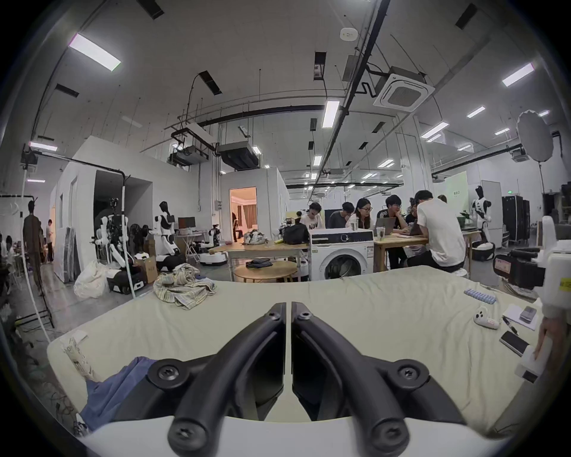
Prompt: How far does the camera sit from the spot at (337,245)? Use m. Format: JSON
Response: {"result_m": 1.43}

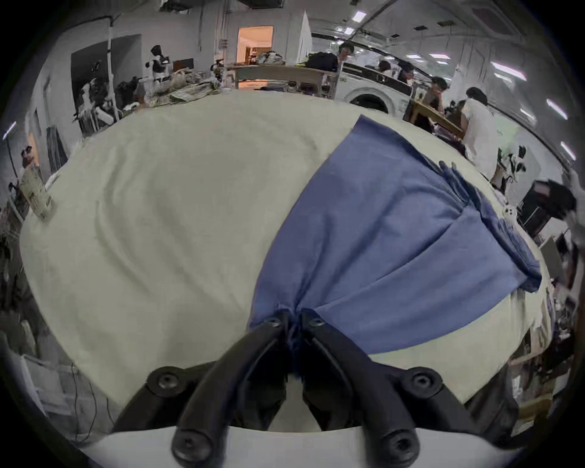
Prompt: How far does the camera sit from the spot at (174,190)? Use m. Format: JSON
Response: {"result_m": 0.16}

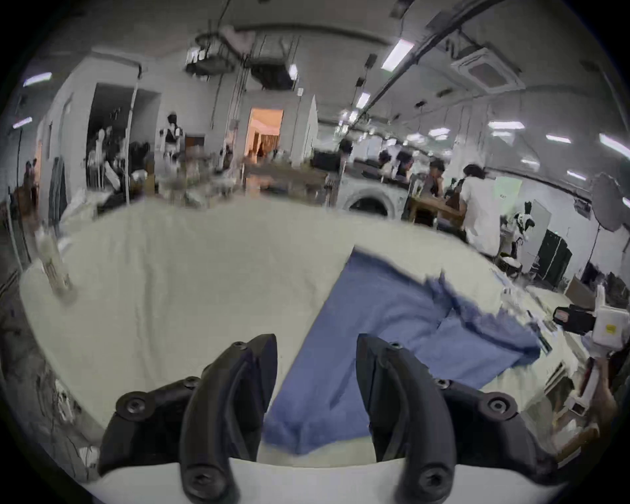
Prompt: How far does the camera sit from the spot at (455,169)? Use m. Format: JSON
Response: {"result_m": 4.95}

